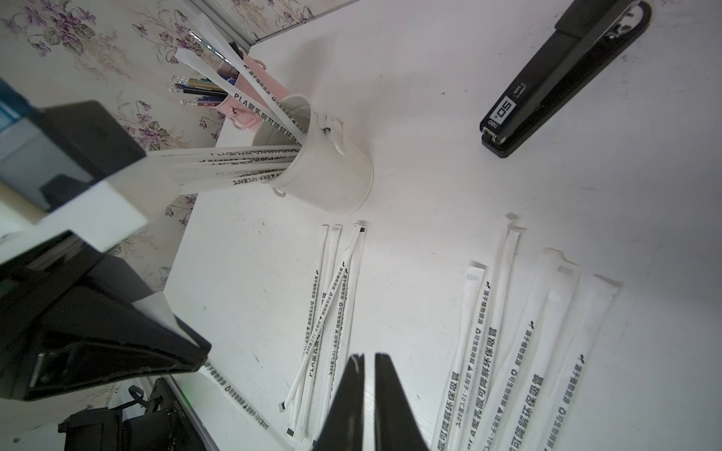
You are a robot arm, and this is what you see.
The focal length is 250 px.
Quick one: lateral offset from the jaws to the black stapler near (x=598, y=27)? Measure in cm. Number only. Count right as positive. 16.9
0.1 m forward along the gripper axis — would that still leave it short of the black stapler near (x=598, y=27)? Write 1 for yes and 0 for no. 1
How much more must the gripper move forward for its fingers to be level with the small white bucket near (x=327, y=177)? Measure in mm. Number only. 197
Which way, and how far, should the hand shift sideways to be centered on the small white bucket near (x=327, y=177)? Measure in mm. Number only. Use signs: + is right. -41
